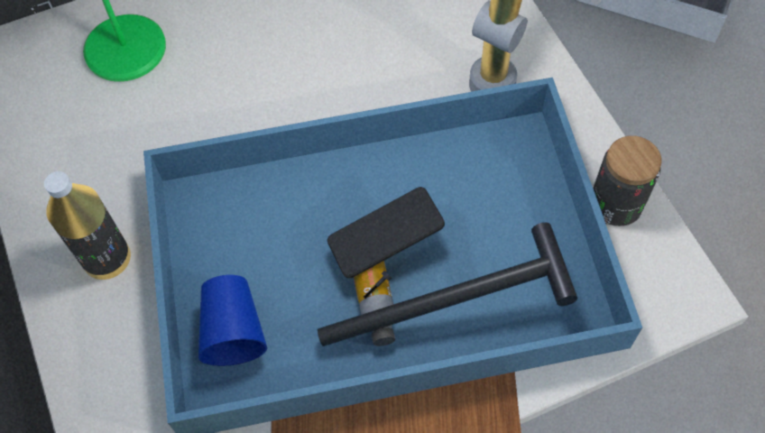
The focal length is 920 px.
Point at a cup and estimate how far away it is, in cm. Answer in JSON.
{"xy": [229, 323], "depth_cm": 116.6}
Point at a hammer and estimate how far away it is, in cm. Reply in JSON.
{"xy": [466, 291], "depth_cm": 118.0}
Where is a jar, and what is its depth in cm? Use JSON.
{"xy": [627, 179], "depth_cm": 120.6}
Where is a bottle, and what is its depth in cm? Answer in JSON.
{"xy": [86, 227], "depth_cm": 117.2}
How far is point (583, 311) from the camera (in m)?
1.251
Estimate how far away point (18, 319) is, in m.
1.454
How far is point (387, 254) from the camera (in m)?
1.230
